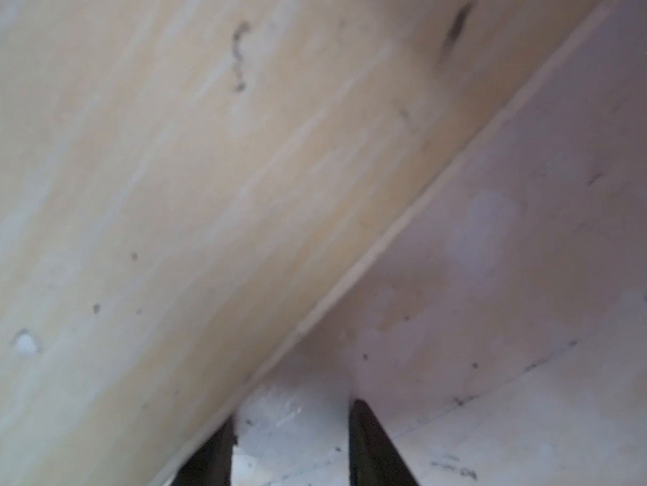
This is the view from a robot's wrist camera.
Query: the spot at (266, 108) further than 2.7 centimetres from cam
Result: Yes
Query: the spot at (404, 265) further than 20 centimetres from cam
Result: No
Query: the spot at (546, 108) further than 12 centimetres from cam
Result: No
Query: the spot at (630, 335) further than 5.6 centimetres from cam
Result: Yes
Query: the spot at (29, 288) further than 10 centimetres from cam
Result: No
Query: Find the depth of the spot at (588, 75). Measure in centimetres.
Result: It's about 8.3 centimetres away.
